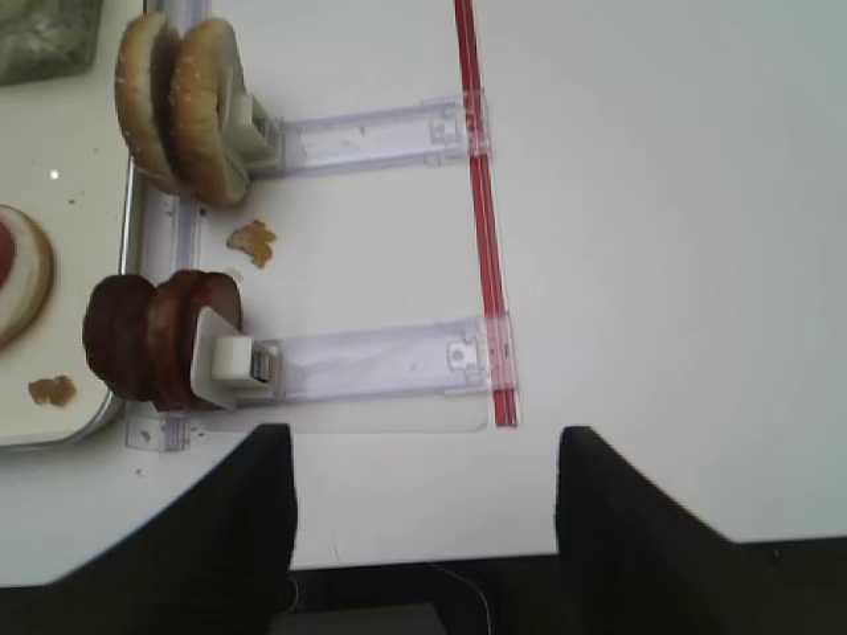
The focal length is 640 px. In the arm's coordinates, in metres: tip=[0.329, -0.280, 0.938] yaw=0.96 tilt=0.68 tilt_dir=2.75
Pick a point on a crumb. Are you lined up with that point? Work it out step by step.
Crumb: at (57, 390)
Spot straight below the gripper: (494, 482)
Gap right in the image ≈ -0.221 m
Gap up in the image ≈ 0.045 m
Image right, in the arm's axes = (cos(yaw), sin(yaw)) = (cos(0.96), sin(0.96)) = (0.574, 0.819)
Image up, in the arm's axes = (-sin(yaw), cos(yaw)) = (-0.819, 0.574)
Move = gap right × image right + gap up × image up = -0.221 × (0.574, 0.819) + 0.045 × (-0.819, 0.574) = (-0.164, -0.155) m
Goal = tip + move = (0.329, -0.280) + (-0.164, -0.155) = (0.165, -0.435) m
Length of the move = √((-0.164)² + (-0.155)²) = 0.226 m
Lined up (within 0.02 m)? 0.226 ≥ 0.02, so no
